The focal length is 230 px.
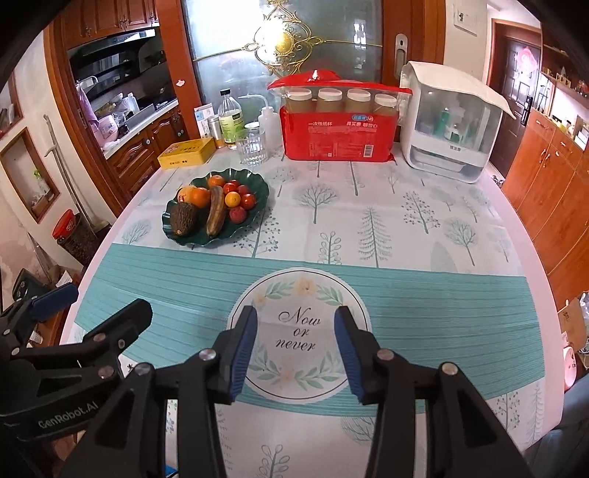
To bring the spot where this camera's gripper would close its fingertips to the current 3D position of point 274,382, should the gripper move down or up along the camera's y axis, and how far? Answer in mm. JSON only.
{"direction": "down", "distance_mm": 131}

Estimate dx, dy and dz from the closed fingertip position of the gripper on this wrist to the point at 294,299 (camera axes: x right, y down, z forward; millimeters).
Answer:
(-3, 33, 200)

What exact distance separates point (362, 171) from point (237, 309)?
0.430 meters

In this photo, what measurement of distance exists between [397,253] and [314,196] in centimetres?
21.0

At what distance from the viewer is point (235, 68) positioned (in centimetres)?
53.0

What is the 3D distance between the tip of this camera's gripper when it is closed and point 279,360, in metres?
0.182

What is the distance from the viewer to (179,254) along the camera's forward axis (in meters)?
0.396

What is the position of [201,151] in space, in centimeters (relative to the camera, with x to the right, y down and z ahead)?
(-28.0, -30.6, 58.4)

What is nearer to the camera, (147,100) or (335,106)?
(335,106)

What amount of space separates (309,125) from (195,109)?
44.8cm

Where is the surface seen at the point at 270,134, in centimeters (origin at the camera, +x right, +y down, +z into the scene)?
(-7.1, -34.2, 58.2)

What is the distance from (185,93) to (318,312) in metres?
0.804

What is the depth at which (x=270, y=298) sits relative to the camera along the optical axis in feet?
1.090

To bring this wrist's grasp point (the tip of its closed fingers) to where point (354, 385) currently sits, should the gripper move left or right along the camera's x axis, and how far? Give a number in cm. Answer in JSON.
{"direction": "right", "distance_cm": 2.2}

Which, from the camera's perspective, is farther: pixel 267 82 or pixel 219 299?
pixel 267 82

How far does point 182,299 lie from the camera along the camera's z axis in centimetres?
33.7

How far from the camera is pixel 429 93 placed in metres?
0.352

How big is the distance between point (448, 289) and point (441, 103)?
43.1 centimetres

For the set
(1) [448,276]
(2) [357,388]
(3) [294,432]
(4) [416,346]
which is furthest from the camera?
(1) [448,276]

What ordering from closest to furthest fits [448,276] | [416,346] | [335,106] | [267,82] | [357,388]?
[357,388], [416,346], [448,276], [335,106], [267,82]

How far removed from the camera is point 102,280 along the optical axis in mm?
370

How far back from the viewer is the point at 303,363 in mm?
271

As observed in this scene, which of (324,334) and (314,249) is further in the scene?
(314,249)

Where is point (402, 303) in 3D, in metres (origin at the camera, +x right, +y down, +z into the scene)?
(0.164, 0.077, 0.309)

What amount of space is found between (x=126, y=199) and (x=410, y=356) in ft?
5.176

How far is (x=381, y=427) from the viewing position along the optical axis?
1.83 inches

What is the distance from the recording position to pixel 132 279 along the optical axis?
1.207 feet
